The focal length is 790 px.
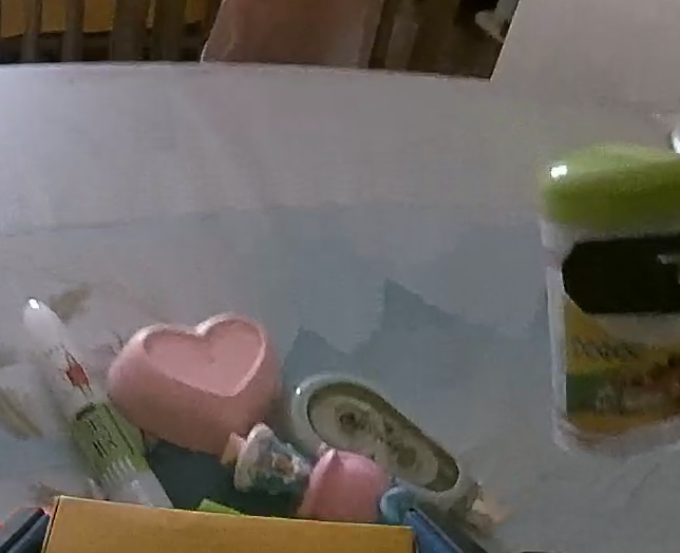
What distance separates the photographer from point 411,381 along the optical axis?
35.6cm

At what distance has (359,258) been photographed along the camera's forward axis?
417 mm

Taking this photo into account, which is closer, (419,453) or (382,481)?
(382,481)

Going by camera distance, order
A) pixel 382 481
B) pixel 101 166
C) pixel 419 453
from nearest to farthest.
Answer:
pixel 382 481
pixel 419 453
pixel 101 166

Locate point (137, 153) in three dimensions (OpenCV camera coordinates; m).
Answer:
(-0.114, -0.071, 0.439)

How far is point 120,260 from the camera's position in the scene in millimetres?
365

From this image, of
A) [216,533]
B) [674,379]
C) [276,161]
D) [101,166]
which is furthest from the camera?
[276,161]

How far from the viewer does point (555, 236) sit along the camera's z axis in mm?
189

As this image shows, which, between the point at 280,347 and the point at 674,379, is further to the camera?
the point at 280,347

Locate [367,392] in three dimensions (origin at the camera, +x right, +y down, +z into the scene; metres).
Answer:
(0.012, 0.047, 0.321)

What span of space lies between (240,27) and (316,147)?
0.548 meters

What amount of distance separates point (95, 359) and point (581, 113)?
1.639 feet

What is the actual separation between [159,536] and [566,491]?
0.799 feet

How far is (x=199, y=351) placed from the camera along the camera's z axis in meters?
0.304

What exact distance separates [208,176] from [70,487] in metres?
0.218

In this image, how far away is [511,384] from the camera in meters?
0.374

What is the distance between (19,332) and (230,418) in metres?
0.101

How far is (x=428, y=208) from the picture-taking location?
1.553 ft

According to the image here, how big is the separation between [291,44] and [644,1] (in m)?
0.486

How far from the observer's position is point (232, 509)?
10.87 inches

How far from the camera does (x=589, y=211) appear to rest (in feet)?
0.604

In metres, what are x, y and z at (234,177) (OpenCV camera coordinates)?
(-0.059, -0.056, 0.444)

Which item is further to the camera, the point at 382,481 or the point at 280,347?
the point at 280,347
